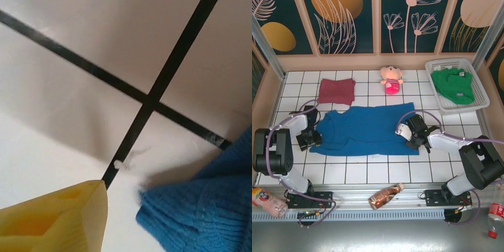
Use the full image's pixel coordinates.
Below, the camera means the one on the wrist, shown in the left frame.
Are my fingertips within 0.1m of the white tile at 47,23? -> yes
